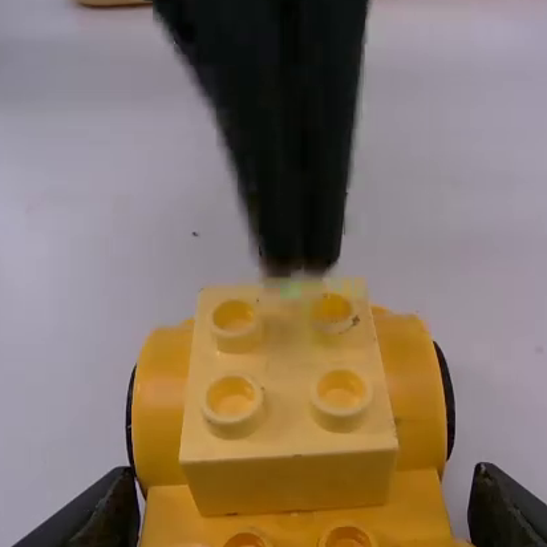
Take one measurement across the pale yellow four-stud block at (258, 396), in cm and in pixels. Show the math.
True size ≈ 3.1 cm
Endpoints: (184, 402), (387, 388)
Apparent size = √((387 - 184)² + (402 - 388)²) = 203 px
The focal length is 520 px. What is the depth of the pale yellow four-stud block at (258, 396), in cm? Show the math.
Distance = focal length · true size / apparent size = 520 · 3.1 / 203 = 7.9 cm
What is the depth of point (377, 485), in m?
0.08
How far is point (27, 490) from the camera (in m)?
0.11
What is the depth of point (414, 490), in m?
0.09
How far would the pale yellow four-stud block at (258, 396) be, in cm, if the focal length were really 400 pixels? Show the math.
Distance = focal length · true size / apparent size = 400 · 3.1 / 203 = 6.1 cm
